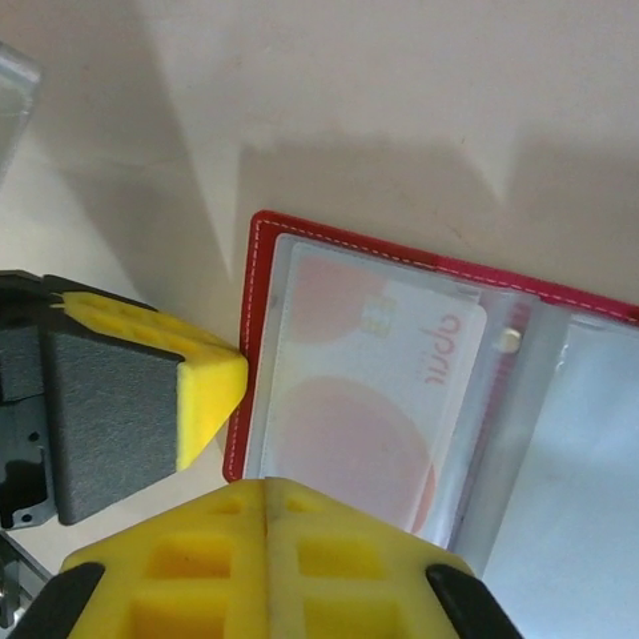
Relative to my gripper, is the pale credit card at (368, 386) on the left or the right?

right

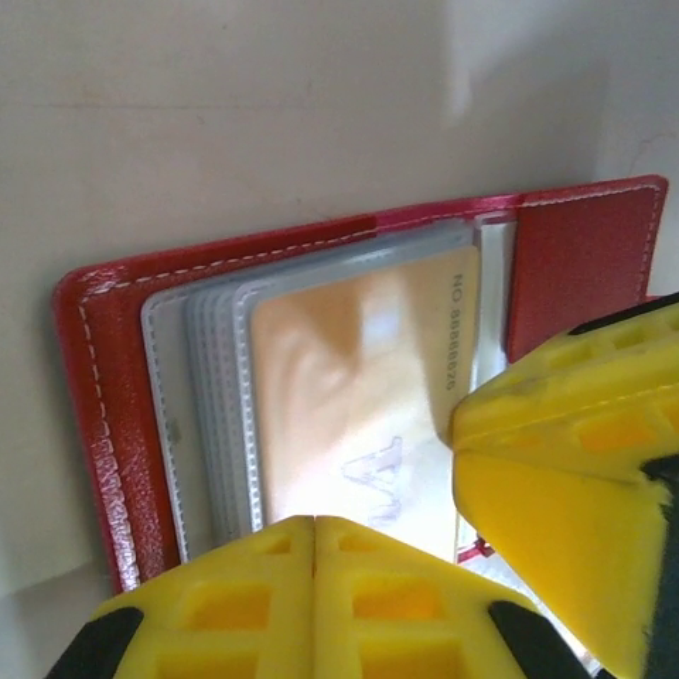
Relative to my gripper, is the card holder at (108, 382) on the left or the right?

left

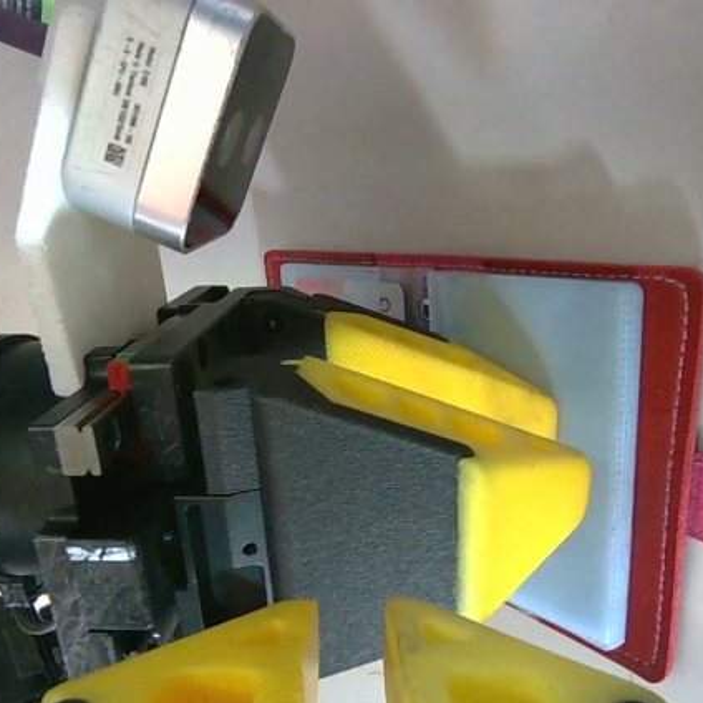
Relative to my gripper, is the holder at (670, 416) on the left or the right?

right

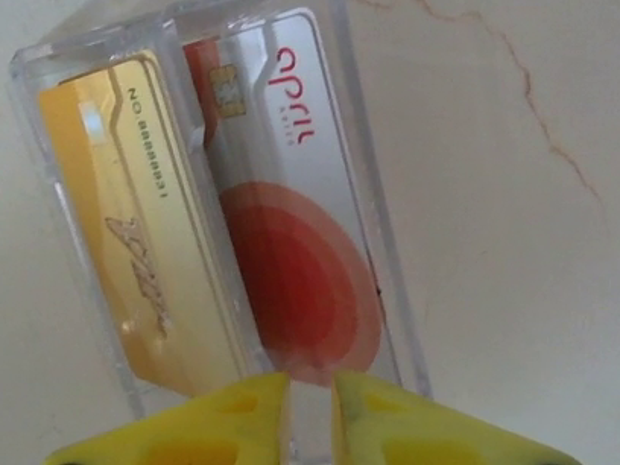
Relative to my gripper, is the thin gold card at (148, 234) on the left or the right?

left

